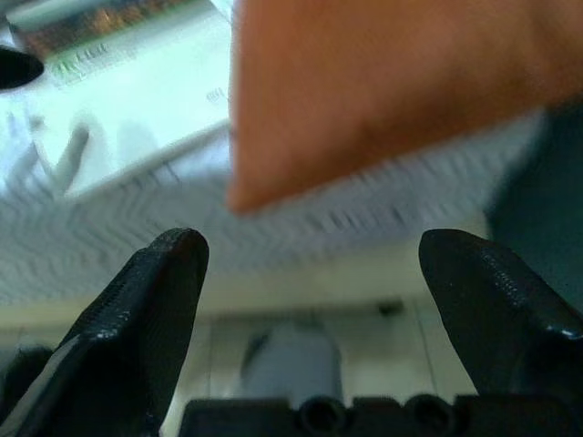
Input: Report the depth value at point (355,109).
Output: 18.1 centimeters
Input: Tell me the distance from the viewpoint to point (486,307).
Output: 7.2 centimeters
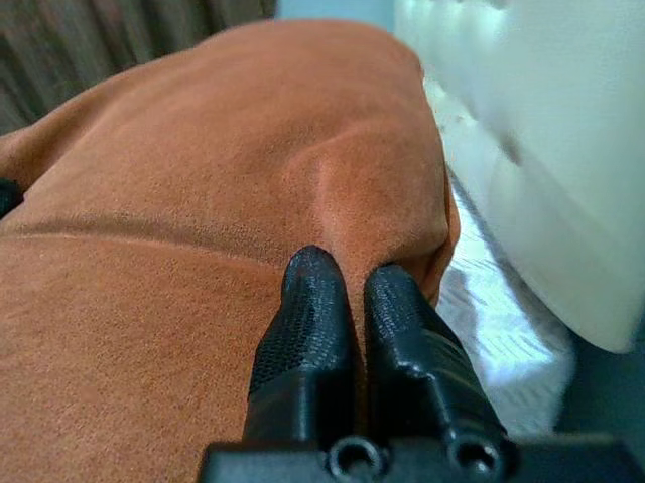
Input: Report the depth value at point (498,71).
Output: 45.9 centimeters
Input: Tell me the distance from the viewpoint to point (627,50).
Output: 26.9 centimeters
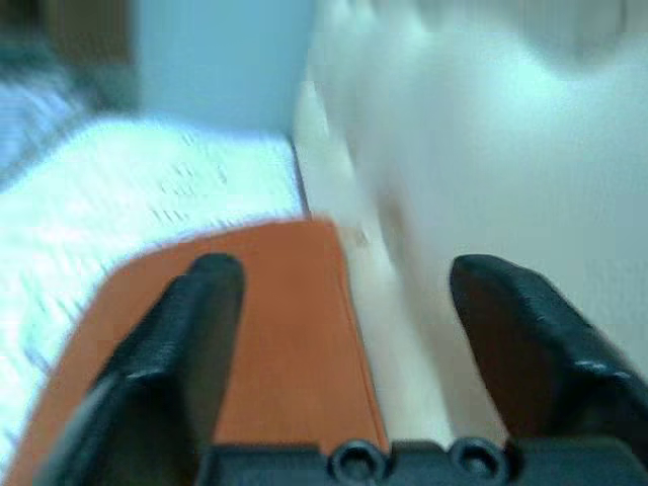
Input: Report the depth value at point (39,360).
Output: 35.9 centimeters
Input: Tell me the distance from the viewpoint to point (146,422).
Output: 6.1 centimeters
